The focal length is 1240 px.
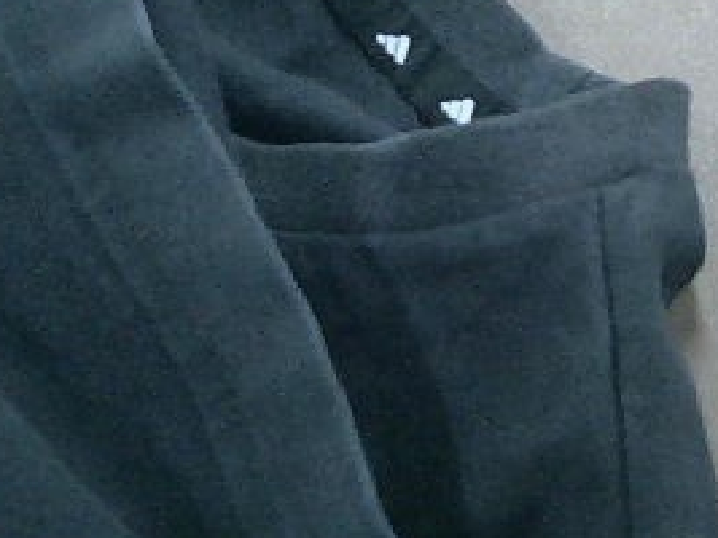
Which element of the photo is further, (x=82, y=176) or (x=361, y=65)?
(x=361, y=65)

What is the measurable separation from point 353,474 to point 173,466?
2.6 centimetres

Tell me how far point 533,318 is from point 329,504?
0.123ft

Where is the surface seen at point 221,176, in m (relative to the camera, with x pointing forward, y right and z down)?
(0.182, -0.020, -0.013)

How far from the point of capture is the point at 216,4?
21.9 cm

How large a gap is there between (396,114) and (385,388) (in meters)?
0.048

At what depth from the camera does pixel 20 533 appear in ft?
0.583

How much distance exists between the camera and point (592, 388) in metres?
0.165

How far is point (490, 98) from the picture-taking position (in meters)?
0.197

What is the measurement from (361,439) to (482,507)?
0.022m

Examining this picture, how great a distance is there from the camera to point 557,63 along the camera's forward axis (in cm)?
19.7

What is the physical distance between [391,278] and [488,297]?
0.052 ft

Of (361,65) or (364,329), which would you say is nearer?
(364,329)

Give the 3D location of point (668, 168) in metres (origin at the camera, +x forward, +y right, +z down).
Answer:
(0.177, 0.045, -0.015)

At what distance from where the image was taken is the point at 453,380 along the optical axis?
176mm

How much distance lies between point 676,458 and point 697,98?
64 millimetres

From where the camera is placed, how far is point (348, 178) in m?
0.192

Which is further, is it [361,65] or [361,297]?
[361,65]

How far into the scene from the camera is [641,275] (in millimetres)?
169

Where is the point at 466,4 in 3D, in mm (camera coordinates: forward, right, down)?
(204, 18, -44)

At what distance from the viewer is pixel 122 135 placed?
0.613ft
